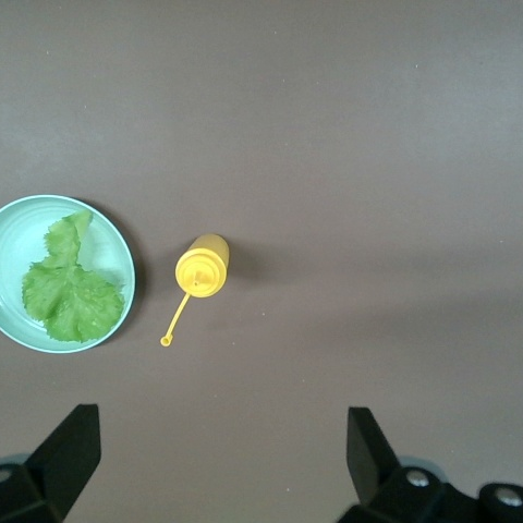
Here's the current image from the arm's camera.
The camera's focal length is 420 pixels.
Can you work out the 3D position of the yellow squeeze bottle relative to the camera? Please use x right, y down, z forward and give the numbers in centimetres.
-5.0, 0.6, 38.9

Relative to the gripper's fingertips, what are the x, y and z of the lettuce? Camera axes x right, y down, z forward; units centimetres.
-21.4, -0.8, 36.5

